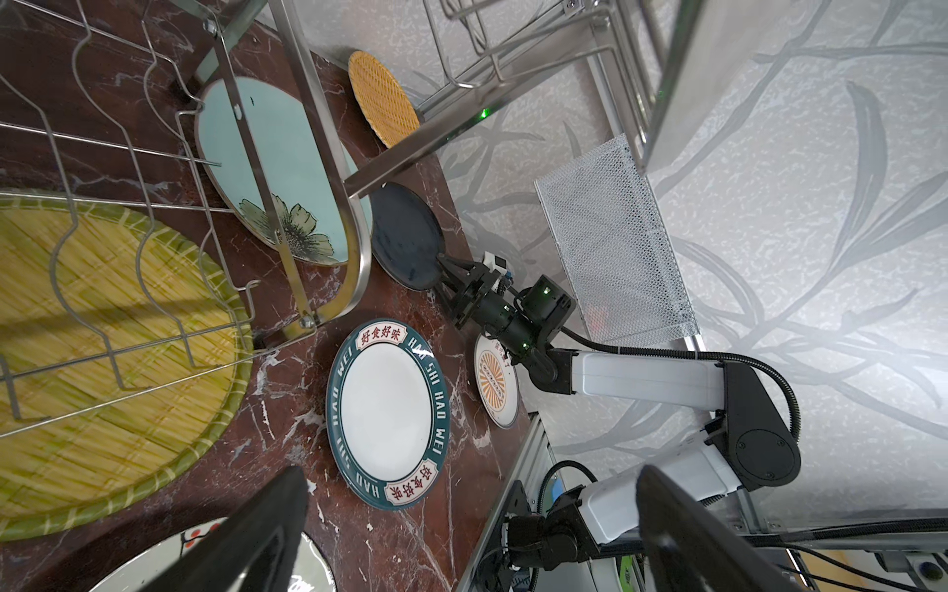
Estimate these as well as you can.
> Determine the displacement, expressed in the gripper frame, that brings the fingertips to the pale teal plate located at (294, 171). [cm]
20.0 to the left, 3.5 up and 34.4 forward
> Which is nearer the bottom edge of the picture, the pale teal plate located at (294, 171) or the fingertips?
The fingertips
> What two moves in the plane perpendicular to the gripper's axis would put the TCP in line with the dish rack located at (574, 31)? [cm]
4.9 to the right and 12.0 up
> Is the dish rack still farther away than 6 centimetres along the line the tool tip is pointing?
Yes
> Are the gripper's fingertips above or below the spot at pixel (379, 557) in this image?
Above
